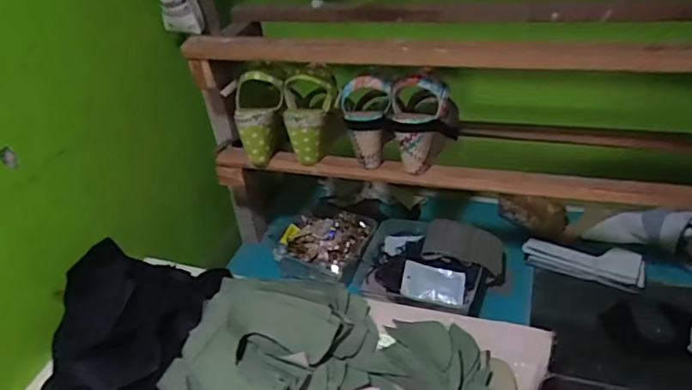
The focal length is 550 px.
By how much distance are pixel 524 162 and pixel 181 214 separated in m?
0.627

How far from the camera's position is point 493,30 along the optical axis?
0.817 meters

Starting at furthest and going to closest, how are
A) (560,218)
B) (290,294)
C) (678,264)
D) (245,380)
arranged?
(560,218) → (678,264) → (290,294) → (245,380)

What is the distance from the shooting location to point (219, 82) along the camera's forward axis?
88.5 cm

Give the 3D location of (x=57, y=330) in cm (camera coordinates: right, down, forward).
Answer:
(-38.8, 18.2, 74.5)

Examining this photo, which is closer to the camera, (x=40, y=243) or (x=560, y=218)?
(x=40, y=243)

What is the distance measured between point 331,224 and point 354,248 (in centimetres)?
6.6

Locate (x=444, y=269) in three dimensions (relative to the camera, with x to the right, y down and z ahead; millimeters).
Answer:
(162, 122, 909)

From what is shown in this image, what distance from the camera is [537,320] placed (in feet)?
3.916

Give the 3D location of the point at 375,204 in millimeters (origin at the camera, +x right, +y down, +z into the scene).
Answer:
(66, 22, 1228)

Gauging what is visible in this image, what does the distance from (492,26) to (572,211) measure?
456mm

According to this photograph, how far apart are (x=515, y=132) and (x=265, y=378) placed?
22.69 inches

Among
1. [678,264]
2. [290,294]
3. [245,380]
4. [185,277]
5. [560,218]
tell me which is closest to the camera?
[245,380]

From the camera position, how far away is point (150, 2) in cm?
84.8

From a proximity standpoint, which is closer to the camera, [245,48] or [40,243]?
[40,243]

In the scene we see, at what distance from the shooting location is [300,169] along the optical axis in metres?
0.894

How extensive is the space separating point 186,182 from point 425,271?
0.464 m

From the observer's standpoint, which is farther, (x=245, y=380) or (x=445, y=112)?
(x=445, y=112)

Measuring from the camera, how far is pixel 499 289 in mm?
977

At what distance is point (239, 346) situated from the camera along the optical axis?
0.669 metres

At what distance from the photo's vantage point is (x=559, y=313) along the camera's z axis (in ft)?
3.864

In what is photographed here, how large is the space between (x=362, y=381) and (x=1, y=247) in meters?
0.459

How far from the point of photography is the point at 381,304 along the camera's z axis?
2.506 ft
